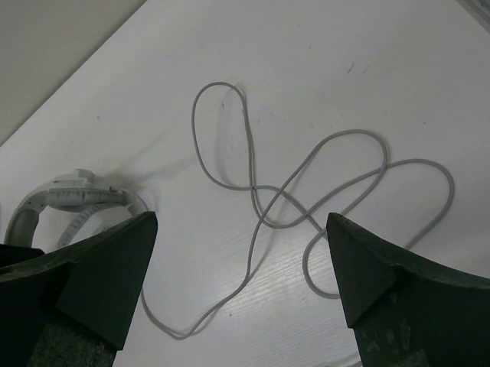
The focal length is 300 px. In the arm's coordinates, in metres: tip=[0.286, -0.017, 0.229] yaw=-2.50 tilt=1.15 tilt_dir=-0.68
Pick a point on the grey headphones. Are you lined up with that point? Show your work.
Grey headphones: at (82, 193)
Spot straight below the gripper: (338, 234)
Gap right in the image ~ -0.333 m
Gap up in the image ~ 0.059 m
Image right, in the arm's axes = (cos(yaw), sin(yaw)) = (cos(-2.50), sin(-2.50)) = (-0.801, -0.598)
Image up, in the arm's axes = (-sin(yaw), cos(yaw)) = (0.598, -0.801)
Move = gap right * image right + gap up * image up = -0.333 * (-0.801, -0.598) + 0.059 * (0.598, -0.801) = (0.302, 0.152) m
Goal = tip + move = (0.286, -0.017) + (0.302, 0.152) = (0.588, 0.135) m
Length of the move = sqrt(0.302**2 + 0.152**2) = 0.338 m
Lined up (within 0.02 m)? 0.338 >= 0.02, so no
